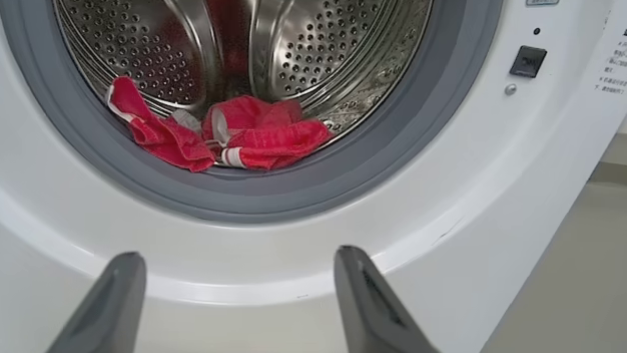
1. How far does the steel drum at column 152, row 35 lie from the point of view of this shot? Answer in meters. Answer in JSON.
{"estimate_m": 0.569}
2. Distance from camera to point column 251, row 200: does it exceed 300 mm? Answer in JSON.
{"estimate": true}
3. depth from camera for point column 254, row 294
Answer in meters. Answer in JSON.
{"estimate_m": 0.412}
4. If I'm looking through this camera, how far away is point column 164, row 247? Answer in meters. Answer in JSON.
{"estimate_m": 0.372}
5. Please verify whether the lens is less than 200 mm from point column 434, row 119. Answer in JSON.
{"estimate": false}
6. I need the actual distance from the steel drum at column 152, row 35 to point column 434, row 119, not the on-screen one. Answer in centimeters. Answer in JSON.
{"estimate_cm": 36.5}
